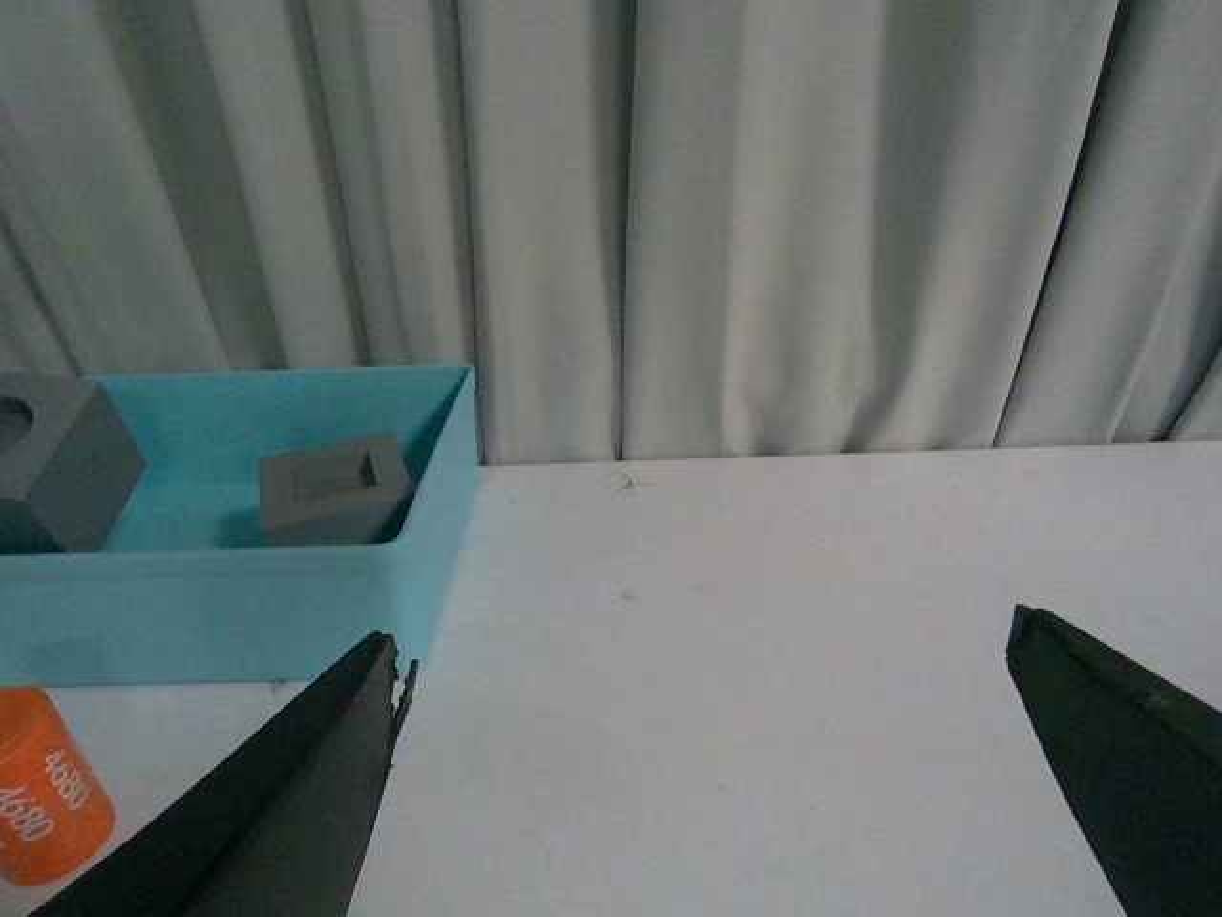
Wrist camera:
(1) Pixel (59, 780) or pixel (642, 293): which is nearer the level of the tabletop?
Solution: Pixel (59, 780).
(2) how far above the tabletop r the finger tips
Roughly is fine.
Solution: 0.27 meters.
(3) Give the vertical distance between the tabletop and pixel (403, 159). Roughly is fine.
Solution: 0.25 meters.
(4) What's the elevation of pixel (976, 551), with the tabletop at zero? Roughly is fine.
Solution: 0.00 meters.
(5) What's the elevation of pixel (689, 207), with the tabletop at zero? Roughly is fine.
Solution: 0.22 meters.
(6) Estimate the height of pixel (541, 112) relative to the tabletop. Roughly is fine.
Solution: 0.28 meters.
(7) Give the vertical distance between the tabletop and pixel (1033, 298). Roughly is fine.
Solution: 0.14 meters.
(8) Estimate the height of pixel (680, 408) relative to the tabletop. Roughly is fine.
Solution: 0.05 meters.
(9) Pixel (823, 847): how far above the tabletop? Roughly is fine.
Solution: 0.00 meters.
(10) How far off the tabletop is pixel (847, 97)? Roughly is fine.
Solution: 0.28 meters.
